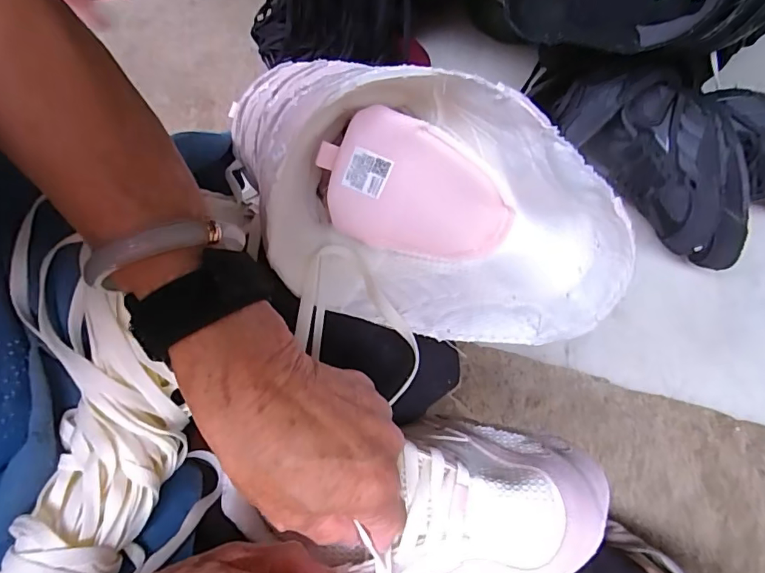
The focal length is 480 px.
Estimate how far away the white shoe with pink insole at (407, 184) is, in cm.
30.0
